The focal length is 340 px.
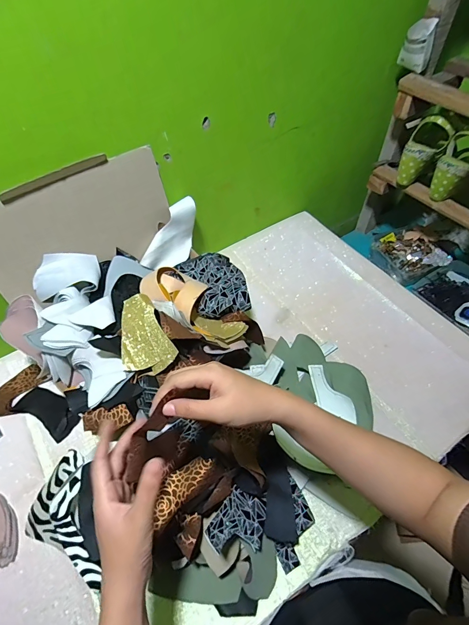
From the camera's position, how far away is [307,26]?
57.6 cm

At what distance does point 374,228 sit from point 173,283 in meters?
0.748

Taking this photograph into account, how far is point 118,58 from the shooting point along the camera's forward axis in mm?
460

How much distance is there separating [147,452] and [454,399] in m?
0.541

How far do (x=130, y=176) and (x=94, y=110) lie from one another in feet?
0.344

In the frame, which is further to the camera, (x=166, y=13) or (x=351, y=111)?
(x=351, y=111)

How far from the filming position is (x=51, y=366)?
1.672ft

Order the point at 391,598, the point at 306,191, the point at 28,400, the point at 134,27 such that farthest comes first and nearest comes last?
the point at 306,191, the point at 28,400, the point at 134,27, the point at 391,598

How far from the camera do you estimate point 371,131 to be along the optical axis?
32.79 inches

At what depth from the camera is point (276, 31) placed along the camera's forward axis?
0.552 metres

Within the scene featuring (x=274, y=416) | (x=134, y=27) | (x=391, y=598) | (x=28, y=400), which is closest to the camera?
(x=274, y=416)

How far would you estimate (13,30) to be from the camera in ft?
1.251

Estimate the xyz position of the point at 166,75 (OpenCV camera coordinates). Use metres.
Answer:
(-0.101, -0.352, 0.504)

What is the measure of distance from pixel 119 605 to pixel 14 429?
415 millimetres

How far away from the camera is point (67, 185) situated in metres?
0.516

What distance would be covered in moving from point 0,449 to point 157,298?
36.5 centimetres

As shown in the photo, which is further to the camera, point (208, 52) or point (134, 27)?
point (208, 52)

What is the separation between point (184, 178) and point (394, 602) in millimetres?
695

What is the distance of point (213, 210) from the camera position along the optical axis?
0.738m

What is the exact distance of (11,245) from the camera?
0.510 meters

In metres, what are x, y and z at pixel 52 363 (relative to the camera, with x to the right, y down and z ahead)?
(-0.273, 0.077, 0.510)

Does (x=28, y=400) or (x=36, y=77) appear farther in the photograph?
(x=28, y=400)

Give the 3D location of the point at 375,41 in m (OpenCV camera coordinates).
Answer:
(0.275, -0.528, 0.661)
